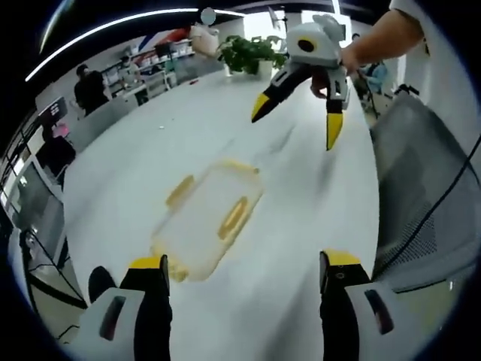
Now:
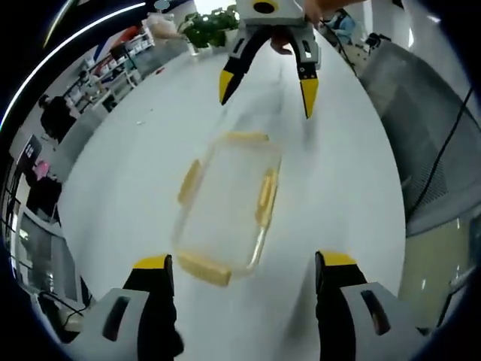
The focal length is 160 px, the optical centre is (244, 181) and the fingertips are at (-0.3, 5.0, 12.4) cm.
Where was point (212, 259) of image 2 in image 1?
[177, 257]
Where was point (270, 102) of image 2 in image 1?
[275, 140]
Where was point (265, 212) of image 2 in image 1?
[230, 232]
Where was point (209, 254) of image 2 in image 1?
[177, 252]
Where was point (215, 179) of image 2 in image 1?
[202, 195]
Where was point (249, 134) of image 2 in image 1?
[243, 165]
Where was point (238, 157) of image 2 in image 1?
[227, 182]
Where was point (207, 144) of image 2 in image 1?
[208, 164]
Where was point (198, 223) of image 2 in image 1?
[176, 226]
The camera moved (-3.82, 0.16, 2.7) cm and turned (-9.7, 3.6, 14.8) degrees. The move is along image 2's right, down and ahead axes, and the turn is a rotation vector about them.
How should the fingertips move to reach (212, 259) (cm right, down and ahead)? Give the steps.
In image 1: (177, 257)
Lens distortion: too large to triangulate
Estimated depth ≈ 16.1 cm
Right of the camera ≈ -3.6 cm
Down from the camera ≈ 8.8 cm
From the fingertips = (right, down, depth) - fingertips = (-3.6, 8.8, 16.1) - (-0.3, 5.0, 12.4) = (-3.3, 3.8, 3.7) cm
Would the fingertips close on that exact spot? no
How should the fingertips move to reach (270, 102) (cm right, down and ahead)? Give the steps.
In image 1: (275, 140)
Lens distortion: too large to triangulate
Estimated depth ≈ 28.1 cm
Right of the camera ≈ 5.0 cm
Down from the camera ≈ -15.3 cm
From the fingertips = (right, down, depth) - fingertips = (5.0, -15.3, 28.1) - (-0.3, 5.0, 12.4) = (5.3, -20.3, 15.7) cm
Would the fingertips close on that exact spot? no
